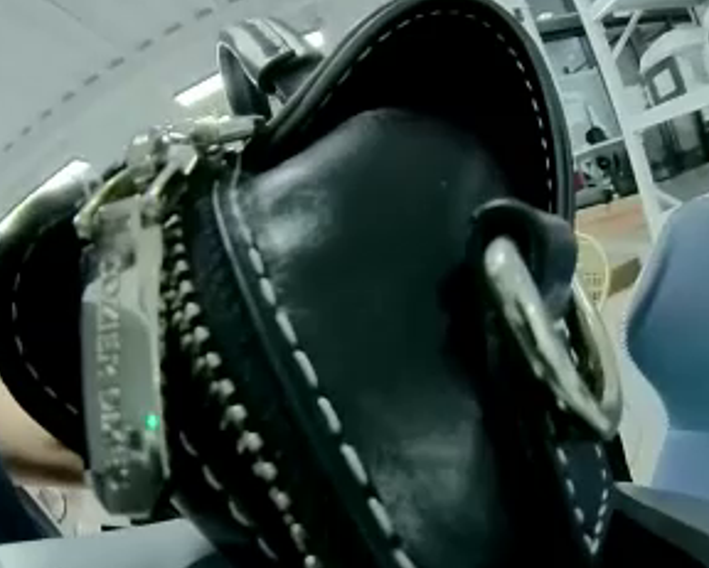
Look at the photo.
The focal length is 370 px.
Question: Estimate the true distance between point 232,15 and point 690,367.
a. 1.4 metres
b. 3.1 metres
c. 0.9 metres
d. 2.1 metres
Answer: b.

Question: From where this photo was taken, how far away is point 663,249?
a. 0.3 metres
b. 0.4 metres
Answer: b.

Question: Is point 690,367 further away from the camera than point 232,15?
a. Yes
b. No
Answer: b.

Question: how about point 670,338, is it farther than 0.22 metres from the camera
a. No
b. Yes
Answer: b.

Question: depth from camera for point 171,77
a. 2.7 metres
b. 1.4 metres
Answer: a.

